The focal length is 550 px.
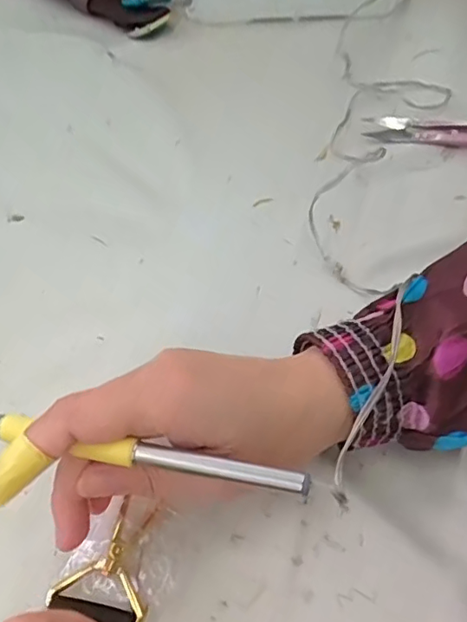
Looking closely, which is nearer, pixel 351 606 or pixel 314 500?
pixel 351 606

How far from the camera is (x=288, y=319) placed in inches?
12.98

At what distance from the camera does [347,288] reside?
0.338 meters

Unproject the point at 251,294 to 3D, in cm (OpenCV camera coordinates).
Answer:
(1.2, -0.9, 34.6)

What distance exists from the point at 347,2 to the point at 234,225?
290 mm

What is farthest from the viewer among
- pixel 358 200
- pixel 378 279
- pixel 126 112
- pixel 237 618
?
pixel 126 112

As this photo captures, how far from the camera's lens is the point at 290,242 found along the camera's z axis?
0.366 metres

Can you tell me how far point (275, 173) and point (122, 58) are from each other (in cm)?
18.8

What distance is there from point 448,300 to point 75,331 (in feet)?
0.668

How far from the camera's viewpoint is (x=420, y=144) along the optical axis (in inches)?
16.50

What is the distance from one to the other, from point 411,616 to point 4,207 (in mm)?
348

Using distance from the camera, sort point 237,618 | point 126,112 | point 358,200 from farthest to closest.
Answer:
point 126,112, point 358,200, point 237,618

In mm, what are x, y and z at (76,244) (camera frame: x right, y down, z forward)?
(-100, -41, 364)

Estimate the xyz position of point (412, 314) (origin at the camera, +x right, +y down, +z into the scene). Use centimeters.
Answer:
(8.0, 0.2, 24.7)

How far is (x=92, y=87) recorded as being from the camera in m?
0.475

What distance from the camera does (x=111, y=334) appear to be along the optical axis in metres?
0.322

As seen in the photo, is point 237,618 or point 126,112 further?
point 126,112

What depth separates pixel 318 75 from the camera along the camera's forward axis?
1.643 feet

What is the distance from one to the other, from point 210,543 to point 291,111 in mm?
351

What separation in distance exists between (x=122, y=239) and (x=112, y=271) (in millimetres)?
26

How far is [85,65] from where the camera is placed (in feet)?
1.627

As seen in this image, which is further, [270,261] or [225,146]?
[225,146]

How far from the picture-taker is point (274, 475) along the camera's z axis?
189 mm
